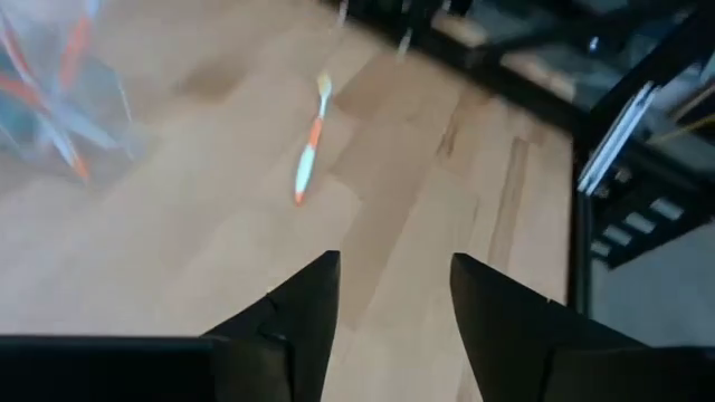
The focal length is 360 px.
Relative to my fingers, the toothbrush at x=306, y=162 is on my left.
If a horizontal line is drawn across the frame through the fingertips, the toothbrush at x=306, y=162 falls above it.
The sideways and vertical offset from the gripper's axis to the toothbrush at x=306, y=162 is 6.8 centimetres to the left and 3.2 centimetres down.
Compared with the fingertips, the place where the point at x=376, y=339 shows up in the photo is lower.
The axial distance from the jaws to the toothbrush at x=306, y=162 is 27.2 centimetres.
